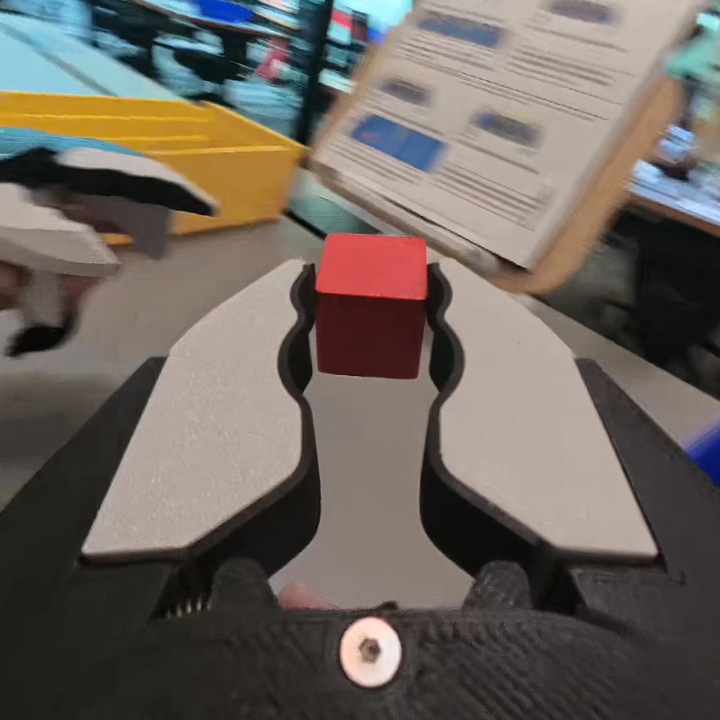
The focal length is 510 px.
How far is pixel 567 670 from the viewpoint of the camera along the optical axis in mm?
52

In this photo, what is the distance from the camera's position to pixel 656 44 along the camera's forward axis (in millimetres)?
415

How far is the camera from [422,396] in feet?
1.466

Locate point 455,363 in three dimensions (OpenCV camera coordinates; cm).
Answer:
(1.8, 0.0, 9.4)

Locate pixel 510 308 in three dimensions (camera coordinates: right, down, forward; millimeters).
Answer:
(32, -12, 106)

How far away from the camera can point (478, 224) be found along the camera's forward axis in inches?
18.73

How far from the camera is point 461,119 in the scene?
49.8 cm

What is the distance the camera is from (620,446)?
7.8cm

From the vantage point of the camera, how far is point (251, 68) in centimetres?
359.1

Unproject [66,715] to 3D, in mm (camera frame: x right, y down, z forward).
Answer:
(-26, 31, 51)

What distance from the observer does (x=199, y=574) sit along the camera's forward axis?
6.8cm

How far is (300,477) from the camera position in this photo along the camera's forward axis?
7.5 cm
